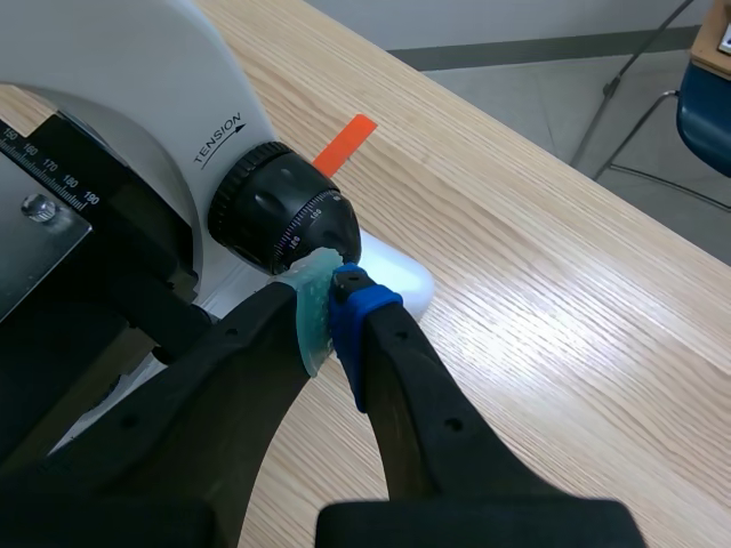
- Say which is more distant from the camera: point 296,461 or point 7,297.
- point 296,461
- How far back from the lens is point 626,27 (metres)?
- about 1.412 m
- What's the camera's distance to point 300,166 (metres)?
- about 0.205 m
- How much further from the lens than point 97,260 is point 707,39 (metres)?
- about 0.709 m
